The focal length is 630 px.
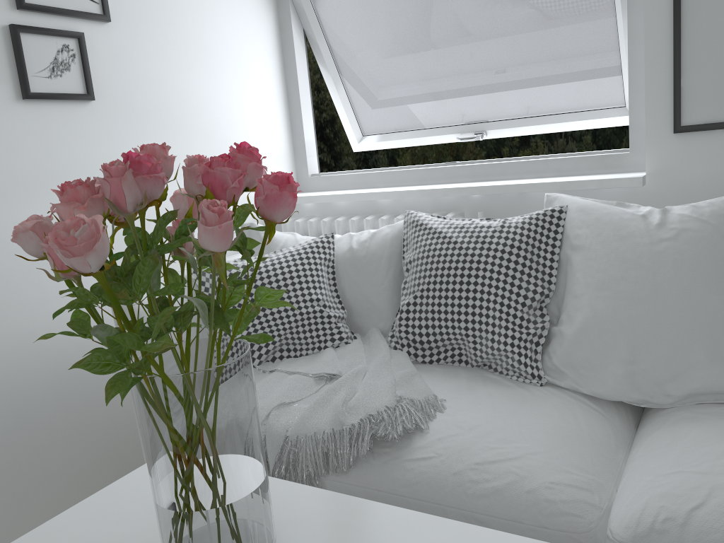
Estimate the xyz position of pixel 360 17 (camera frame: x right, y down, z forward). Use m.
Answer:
(0.00, -1.04, 2.57)

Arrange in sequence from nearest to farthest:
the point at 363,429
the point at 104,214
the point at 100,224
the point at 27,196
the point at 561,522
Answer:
the point at 100,224
the point at 104,214
the point at 561,522
the point at 363,429
the point at 27,196

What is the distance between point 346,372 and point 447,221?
0.56 metres

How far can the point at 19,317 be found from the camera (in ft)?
5.60

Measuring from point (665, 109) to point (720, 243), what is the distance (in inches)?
22.7

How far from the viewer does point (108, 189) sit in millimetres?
704

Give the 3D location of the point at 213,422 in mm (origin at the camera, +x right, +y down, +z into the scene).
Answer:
(-194, 196, 816)

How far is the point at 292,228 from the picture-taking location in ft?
8.24

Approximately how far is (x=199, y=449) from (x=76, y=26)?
5.01ft

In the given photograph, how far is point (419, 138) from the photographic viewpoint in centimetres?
282

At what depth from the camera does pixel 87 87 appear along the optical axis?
186 centimetres

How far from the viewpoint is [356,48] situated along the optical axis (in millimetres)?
2674

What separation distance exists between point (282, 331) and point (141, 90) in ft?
3.05

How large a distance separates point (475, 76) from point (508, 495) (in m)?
1.82

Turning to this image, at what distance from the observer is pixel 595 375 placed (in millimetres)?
1519

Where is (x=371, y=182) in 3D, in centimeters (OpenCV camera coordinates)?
(4, -37, 257)

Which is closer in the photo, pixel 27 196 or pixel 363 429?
pixel 363 429

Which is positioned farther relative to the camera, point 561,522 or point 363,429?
point 363,429

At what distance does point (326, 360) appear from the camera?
5.78 ft

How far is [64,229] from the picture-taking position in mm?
614

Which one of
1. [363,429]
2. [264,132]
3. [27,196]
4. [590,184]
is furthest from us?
[264,132]

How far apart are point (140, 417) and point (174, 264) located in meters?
1.39

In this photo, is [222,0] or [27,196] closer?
[27,196]
